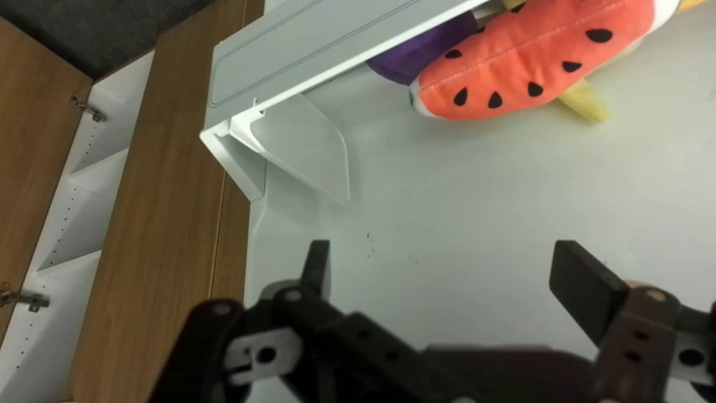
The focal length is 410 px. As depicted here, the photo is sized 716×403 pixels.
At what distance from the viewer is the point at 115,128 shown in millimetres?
1410

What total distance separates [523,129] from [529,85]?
11.7 centimetres

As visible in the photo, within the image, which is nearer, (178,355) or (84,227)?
(178,355)

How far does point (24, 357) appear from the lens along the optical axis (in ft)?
3.574

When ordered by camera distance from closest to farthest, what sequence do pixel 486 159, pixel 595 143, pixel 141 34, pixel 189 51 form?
pixel 595 143 < pixel 486 159 < pixel 189 51 < pixel 141 34

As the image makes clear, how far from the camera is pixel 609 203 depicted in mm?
285

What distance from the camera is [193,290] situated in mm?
727

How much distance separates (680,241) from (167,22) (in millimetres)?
1575

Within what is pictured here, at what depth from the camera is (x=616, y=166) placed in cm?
29.2

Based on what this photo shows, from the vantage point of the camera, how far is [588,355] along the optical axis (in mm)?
256

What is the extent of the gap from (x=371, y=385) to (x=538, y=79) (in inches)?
8.01

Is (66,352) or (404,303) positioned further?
(66,352)

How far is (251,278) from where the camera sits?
32.4 cm

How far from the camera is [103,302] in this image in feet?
2.779

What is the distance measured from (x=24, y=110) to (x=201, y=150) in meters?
0.719

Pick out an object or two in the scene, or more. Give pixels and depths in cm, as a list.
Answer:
- watermelon plushy (532, 62): 22.2 cm
- yellow toy (585, 101): 30.1 cm
- purple toy (420, 47): 25.3 cm
- door panel (168, 187): 94.0 cm

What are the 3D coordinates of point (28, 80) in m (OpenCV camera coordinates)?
(-1.012, -0.374, 1.259)

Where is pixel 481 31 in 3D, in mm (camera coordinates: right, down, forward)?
(71, -99, 237)
